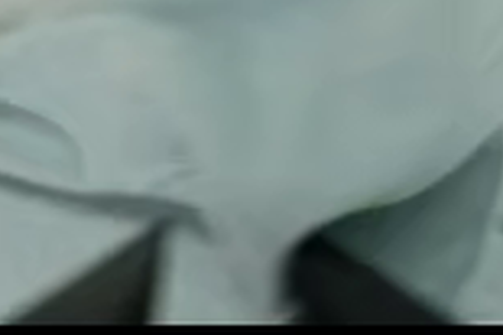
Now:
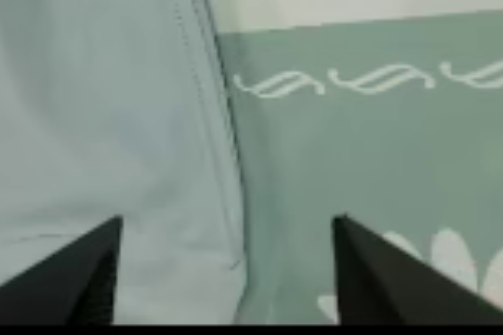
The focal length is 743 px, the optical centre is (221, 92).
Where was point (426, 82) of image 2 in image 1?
out of view
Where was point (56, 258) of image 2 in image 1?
on the gripper
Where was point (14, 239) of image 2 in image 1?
out of view
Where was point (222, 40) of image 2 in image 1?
out of view
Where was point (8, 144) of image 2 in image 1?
out of view
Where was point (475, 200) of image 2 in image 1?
out of view
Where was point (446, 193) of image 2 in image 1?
out of view
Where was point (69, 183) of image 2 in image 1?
out of view
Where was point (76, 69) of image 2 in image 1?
out of view
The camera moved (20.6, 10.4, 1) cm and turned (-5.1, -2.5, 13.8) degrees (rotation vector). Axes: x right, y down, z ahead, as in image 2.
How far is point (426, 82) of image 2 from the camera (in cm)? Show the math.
Match in image 1: out of view, so can't triangulate
Depth by eye ≈ 24.1 cm
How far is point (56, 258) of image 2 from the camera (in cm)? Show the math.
Match in image 1: it moves with the camera, so can't triangulate
Depth by eye ≈ 16.3 cm
